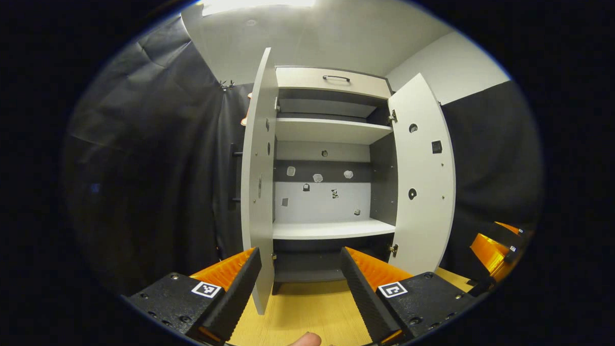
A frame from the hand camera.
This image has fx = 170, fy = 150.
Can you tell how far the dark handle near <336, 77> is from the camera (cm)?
55.9 cm.
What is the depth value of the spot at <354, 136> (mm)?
691 mm.
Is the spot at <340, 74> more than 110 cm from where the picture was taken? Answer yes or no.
No.
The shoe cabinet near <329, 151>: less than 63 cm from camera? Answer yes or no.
No.
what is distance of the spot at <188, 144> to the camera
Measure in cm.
61.5 cm.
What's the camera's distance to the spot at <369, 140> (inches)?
29.4 in.
